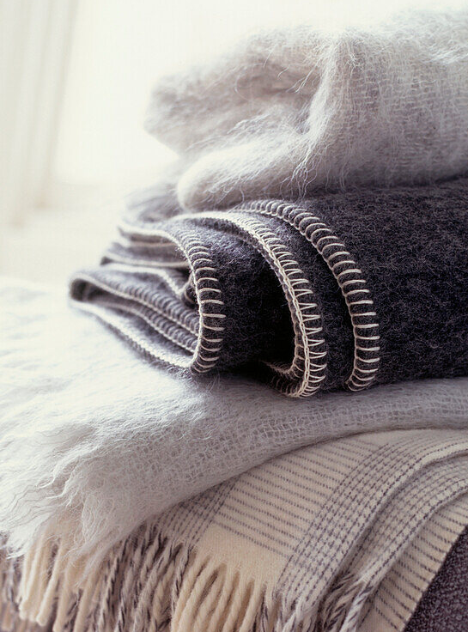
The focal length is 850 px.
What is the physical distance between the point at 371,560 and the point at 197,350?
0.12 m

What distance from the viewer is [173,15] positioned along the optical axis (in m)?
1.12

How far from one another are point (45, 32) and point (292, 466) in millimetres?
1090

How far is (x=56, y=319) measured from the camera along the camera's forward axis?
0.58 meters

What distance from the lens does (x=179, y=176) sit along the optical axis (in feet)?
1.95

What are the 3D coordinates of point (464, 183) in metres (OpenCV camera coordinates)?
(0.13, -0.08, 0.49)

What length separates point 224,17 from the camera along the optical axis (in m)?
0.58

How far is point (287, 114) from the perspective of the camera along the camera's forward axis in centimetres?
51

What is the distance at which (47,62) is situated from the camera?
133 centimetres

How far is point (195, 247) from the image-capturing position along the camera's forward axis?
1.33 ft

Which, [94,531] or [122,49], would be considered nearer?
[94,531]

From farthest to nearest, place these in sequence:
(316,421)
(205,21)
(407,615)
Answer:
(205,21) > (316,421) > (407,615)

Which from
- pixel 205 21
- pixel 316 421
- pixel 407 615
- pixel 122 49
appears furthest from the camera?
pixel 122 49

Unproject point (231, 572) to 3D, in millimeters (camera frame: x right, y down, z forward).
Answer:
(-1, 114, 376)

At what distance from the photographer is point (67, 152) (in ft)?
4.49

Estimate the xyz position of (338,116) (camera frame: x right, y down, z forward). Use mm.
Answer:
(55, -105, 446)

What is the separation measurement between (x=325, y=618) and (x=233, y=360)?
126 mm

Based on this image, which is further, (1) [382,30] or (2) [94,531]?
(1) [382,30]

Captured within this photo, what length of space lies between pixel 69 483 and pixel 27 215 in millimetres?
1037

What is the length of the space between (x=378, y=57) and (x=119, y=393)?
0.22m

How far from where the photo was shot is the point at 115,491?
1.23 ft

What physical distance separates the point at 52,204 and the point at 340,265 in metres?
1.07

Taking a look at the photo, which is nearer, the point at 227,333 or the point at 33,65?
the point at 227,333
